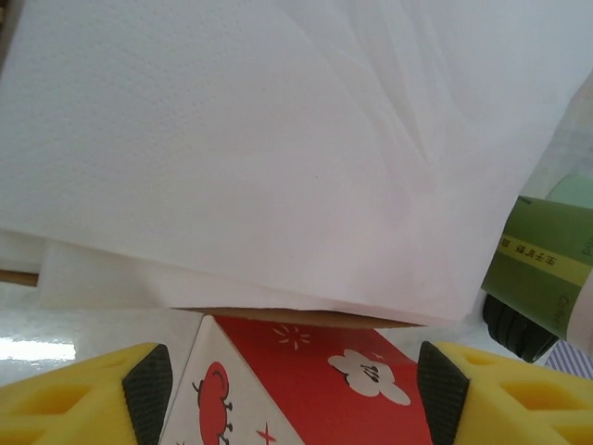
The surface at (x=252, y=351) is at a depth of 14.8 centimeters.
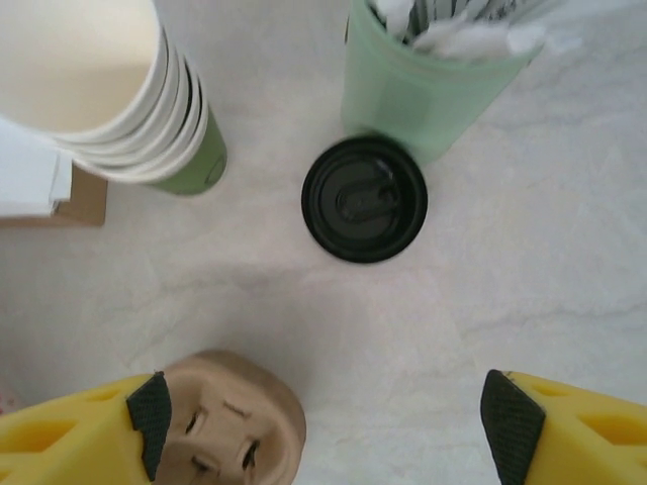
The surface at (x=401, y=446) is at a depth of 31.6 centimeters.
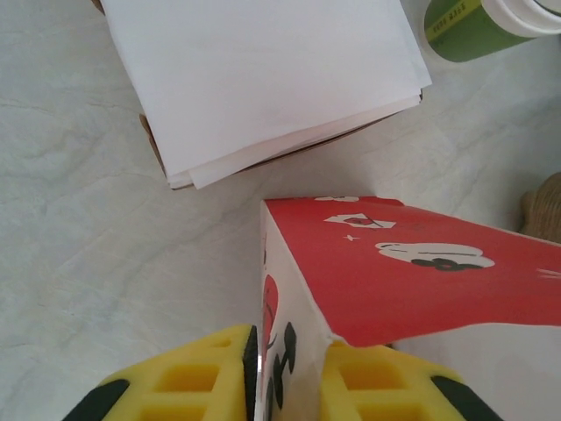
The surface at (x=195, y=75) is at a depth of 24.5 centimeters.
